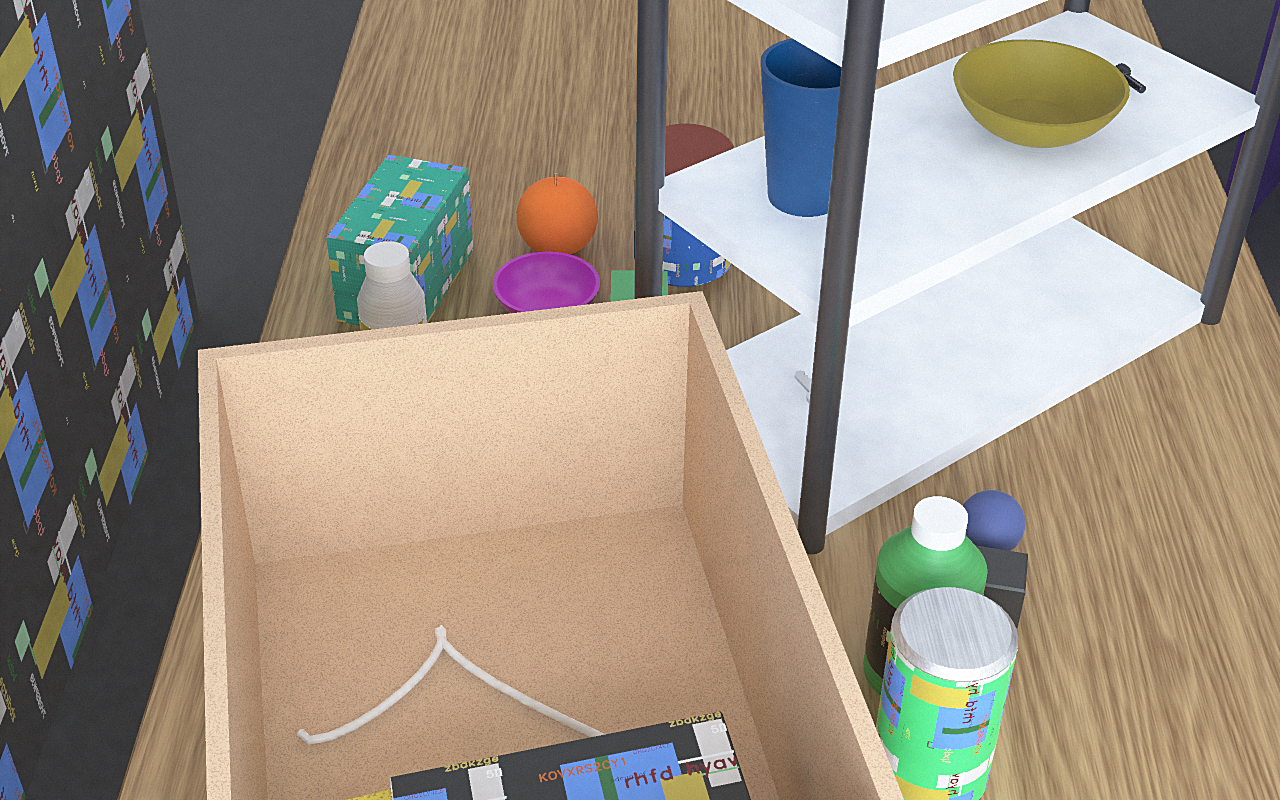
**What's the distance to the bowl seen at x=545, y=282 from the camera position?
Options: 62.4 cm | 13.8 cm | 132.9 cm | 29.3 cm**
132.9 cm

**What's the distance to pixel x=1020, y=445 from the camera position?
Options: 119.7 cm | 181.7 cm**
119.7 cm

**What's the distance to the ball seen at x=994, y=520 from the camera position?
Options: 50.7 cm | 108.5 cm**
108.5 cm

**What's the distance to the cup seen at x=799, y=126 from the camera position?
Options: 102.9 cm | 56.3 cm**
102.9 cm

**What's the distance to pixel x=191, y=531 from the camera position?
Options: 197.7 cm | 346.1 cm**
197.7 cm

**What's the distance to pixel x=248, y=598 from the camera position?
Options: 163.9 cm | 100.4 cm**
100.4 cm

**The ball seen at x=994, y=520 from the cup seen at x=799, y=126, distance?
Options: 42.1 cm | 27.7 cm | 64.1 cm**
27.7 cm

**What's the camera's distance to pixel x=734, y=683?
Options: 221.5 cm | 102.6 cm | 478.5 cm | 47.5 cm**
102.6 cm

